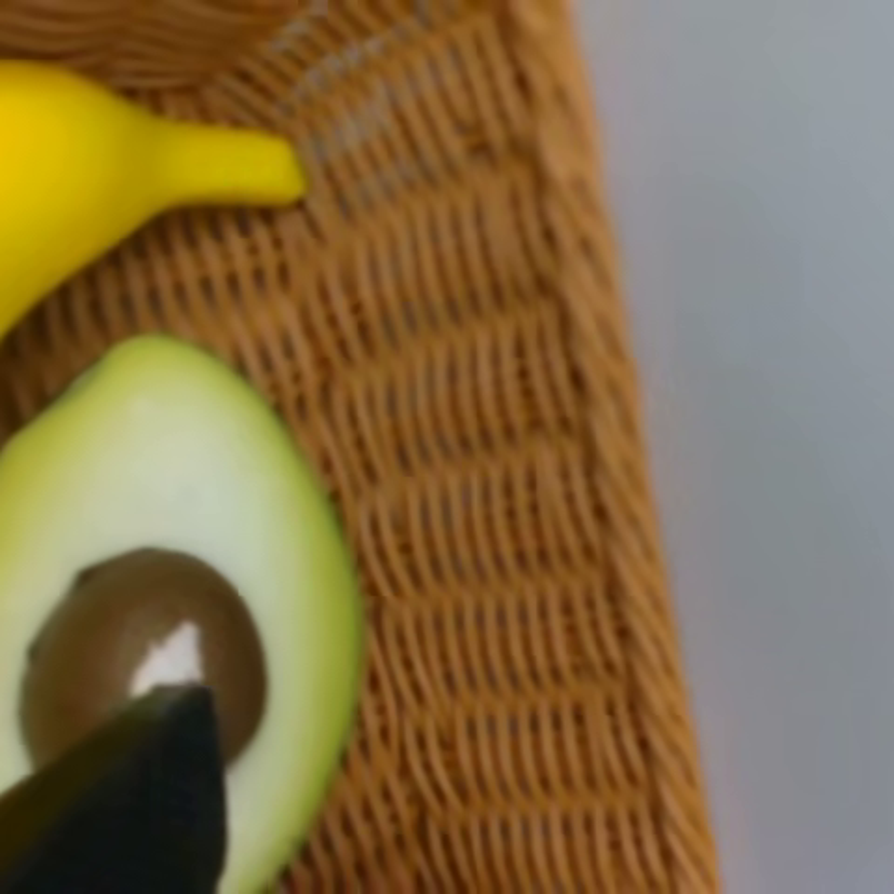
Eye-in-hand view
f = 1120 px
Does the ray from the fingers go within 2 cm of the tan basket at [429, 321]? No
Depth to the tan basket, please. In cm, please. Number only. 21.0
